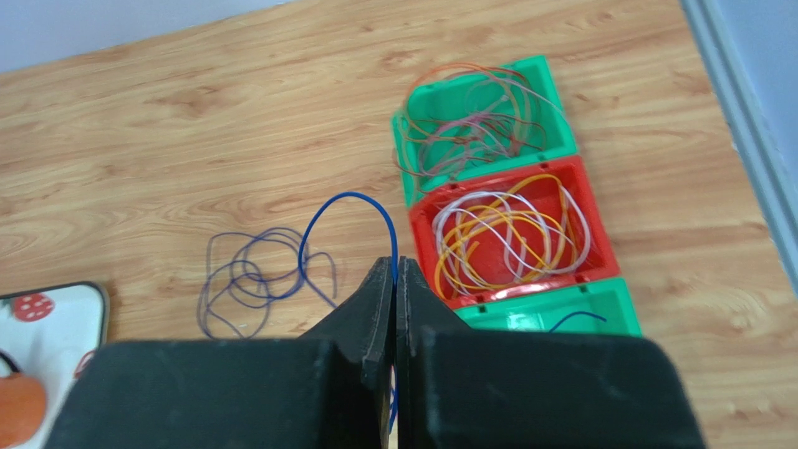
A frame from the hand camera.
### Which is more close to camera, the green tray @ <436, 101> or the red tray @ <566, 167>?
the red tray

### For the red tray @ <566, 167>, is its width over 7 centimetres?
yes

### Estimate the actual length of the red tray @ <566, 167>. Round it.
18 centimetres

